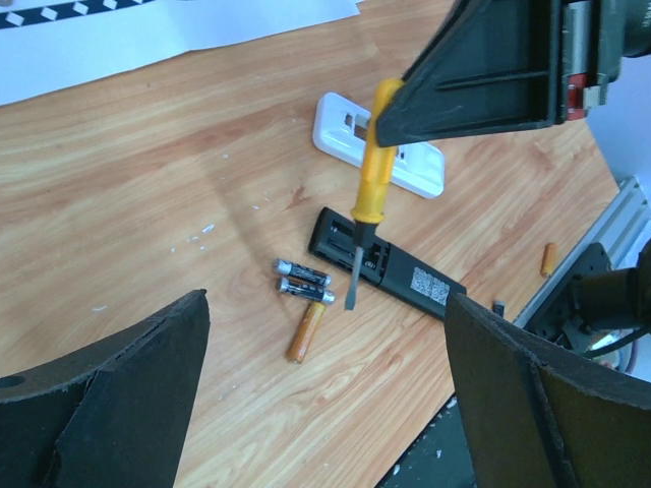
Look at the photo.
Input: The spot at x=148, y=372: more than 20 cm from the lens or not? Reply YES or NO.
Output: NO
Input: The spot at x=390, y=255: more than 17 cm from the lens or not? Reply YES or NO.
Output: YES
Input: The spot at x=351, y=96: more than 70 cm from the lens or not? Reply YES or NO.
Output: NO
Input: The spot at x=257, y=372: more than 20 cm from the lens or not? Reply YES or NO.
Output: YES
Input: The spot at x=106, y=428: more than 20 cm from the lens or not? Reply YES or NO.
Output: NO
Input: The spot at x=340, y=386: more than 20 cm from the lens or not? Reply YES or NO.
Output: YES
